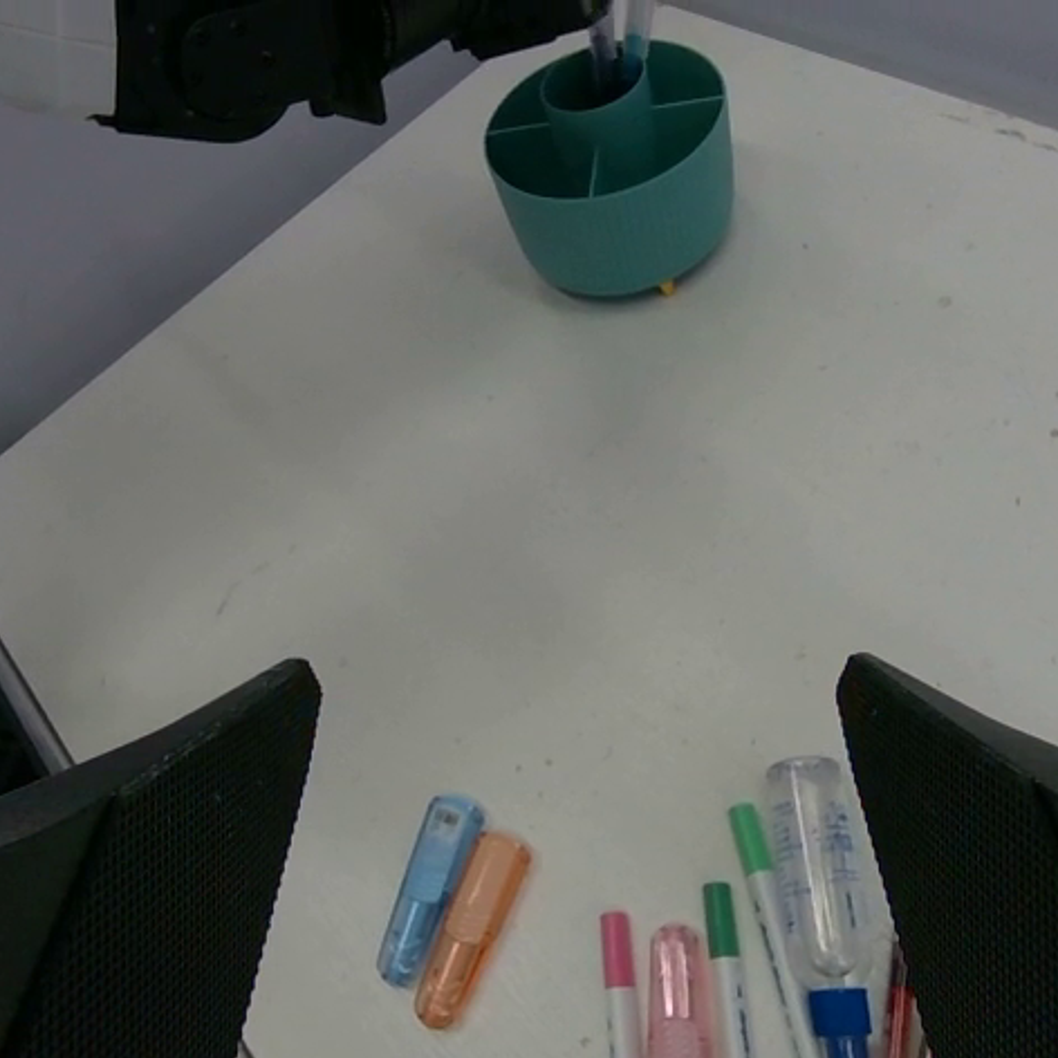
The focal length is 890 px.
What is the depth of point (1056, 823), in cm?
8.2
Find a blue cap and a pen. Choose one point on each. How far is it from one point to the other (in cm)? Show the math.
Blue cap: at (451, 823), depth ≈ 41.7 cm
Pen: at (720, 924), depth ≈ 37.4 cm
Difference across the image ≈ 12.5 cm
Depth difference = 41.7 − 37.4 = 4.3 cm
Total distance = √(difference across the image² + depth difference²) = √(12.5² + 4.3²) = 13.2 cm
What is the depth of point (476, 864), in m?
0.405
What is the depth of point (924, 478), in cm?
46.4
